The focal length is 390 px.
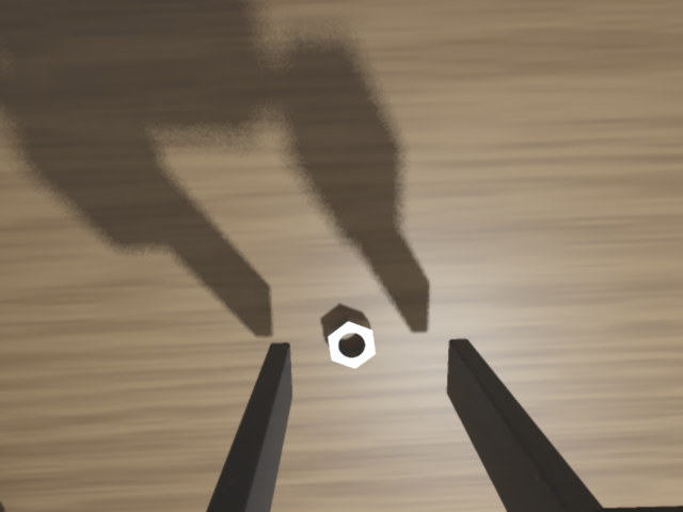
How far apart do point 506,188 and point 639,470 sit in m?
0.139

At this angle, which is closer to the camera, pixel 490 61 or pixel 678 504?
pixel 490 61

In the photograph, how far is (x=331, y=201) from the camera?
0.140m

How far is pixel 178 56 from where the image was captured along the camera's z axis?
0.129 metres

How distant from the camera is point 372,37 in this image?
129 millimetres

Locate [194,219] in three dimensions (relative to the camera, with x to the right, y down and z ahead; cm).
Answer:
(-5.3, -1.3, 14.0)

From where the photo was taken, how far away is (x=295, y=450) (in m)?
0.162

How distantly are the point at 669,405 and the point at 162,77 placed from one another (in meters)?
0.233

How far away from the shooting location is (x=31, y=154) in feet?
0.440

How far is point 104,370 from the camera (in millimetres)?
152

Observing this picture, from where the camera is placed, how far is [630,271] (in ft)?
0.488

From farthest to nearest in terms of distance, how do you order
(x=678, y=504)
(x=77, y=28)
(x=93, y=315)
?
(x=678, y=504)
(x=93, y=315)
(x=77, y=28)

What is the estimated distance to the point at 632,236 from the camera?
146 millimetres

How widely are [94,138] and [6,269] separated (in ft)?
0.196

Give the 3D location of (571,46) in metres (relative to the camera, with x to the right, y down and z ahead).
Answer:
(0.078, -0.071, 0.131)

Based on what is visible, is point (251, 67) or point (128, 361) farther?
point (128, 361)

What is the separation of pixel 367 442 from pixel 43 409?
5.15 inches
